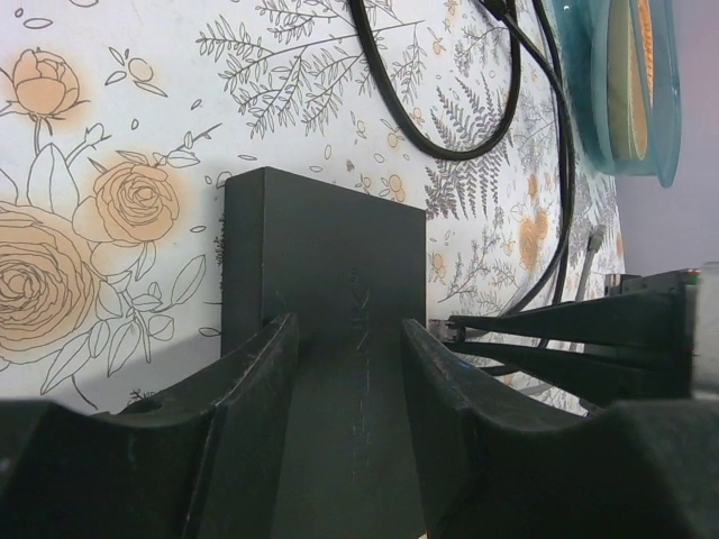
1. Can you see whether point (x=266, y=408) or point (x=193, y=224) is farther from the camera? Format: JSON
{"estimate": "point (x=193, y=224)"}
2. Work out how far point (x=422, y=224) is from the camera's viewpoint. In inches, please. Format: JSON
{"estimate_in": 8.6}
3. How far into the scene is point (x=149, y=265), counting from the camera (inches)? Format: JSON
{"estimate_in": 5.7}
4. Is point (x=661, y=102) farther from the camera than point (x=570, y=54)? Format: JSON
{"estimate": true}
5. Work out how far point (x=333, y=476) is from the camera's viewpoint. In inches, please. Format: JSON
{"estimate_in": 6.6}
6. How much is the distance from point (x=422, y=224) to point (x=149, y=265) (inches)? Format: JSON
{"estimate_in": 5.0}
